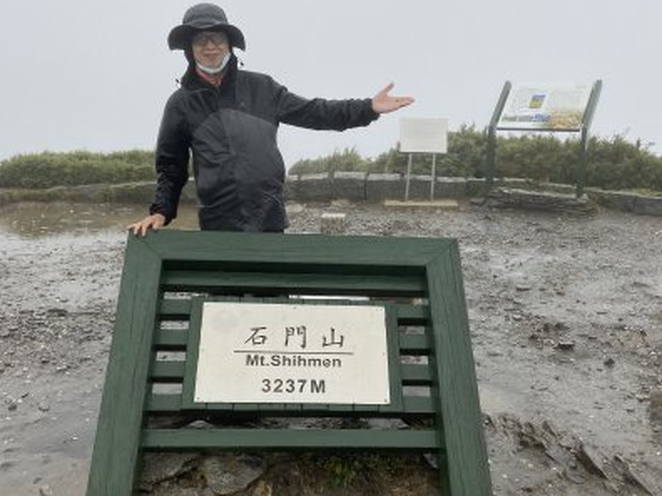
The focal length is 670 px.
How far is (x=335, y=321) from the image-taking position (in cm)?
308

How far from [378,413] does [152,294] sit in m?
1.15

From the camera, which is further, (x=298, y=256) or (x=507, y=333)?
(x=507, y=333)

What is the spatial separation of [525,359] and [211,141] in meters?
2.91

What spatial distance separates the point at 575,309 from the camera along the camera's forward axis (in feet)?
19.7

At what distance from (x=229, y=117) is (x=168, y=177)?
0.51 meters

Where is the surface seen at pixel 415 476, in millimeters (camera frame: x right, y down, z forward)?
(403, 1093, 3192)

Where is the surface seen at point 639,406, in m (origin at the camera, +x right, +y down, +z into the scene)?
(1.96, 1.01, 4.25)

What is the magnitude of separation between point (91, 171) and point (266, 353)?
8.50m

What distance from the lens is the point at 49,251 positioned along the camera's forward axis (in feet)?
25.3

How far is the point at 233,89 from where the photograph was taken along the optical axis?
3525mm

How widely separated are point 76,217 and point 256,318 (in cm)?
713

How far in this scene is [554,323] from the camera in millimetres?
5676

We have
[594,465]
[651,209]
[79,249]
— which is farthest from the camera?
[651,209]

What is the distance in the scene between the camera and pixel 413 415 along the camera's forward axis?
9.87 feet

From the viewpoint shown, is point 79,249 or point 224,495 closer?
point 224,495

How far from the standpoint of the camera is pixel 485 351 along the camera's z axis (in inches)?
202

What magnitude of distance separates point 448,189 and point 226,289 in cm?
777

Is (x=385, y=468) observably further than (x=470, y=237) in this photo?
No

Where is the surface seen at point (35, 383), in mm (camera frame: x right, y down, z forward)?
(-1981, 910, 4522)

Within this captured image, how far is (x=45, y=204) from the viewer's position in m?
10.1

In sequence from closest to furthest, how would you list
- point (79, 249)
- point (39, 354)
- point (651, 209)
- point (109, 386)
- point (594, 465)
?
1. point (109, 386)
2. point (594, 465)
3. point (39, 354)
4. point (79, 249)
5. point (651, 209)

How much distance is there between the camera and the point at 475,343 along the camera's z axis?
17.3 feet
